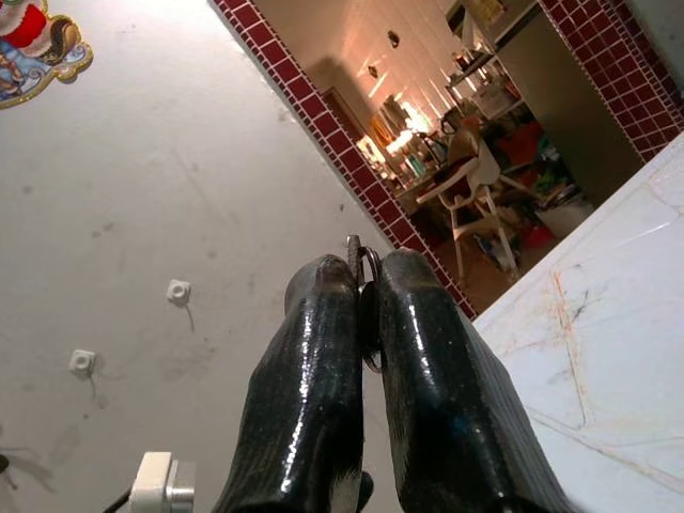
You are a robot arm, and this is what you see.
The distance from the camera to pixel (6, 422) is 83.1 centimeters.
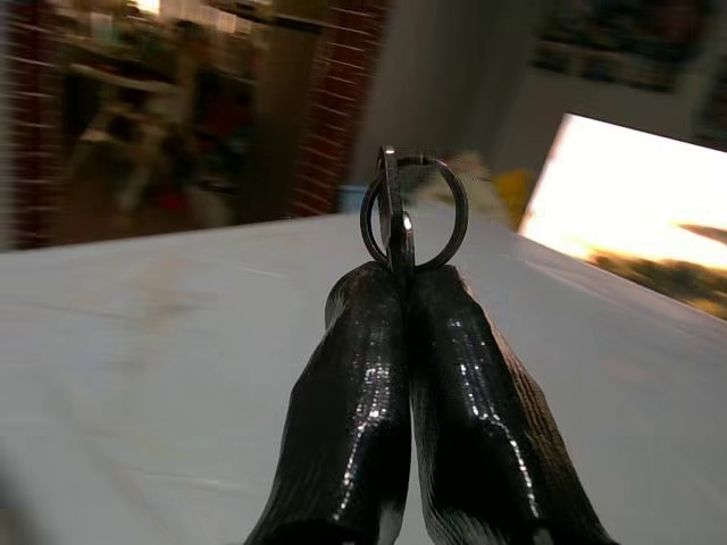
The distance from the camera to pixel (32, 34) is 80.9 centimeters.
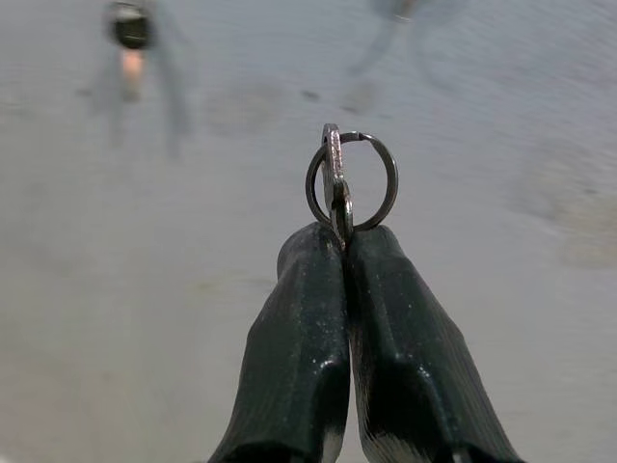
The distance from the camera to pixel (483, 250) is 32.0 centimeters.
